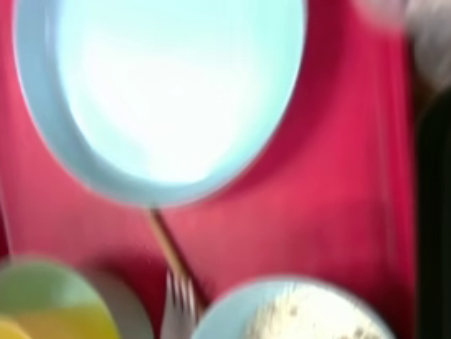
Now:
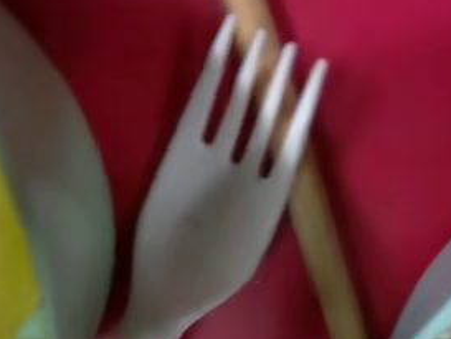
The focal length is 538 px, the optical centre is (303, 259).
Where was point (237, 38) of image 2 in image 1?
[172, 277]
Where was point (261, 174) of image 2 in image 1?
[189, 309]
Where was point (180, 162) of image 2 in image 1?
[166, 309]
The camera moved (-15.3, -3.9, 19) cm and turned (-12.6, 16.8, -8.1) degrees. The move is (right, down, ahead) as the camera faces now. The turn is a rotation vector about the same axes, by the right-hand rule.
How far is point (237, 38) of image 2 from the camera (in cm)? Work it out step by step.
Match in image 1: (172, 277)
Lens distortion: small
With the camera's turn undone = (172, 277) rotated by (12.6, -16.8, 8.1) degrees = (-12, 117)
Disparity in x = -12 - 237 = -249 px
Pixels from centre = -12 - 303 = -315 px
Depth = (focal length · move right - pixels from centre · move ahead) / disparity = (538 · (-15.3) - (-315) · 19) / (-249) = (-8231.4 - (-5985)) / (-249) = -2246.4 / (-249) = 9.0 cm
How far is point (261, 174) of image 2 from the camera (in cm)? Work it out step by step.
Match in image 1: (189, 309)
Lens distortion: small
With the camera's turn undone = (189, 309) rotated by (12.6, -16.8, 8.1) degrees = (8, 158)
Disparity in x = 8 - 261 = -253 px
Pixels from centre = 8 - 303 = -295 px
Depth = (focal length · move right - pixels from centre · move ahead) / disparity = (538 · (-15.3) - (-295) · 19) / (-253) = (-8231.4 - (-5605)) / (-253) = -2626.4 / (-253) = 10.4 cm
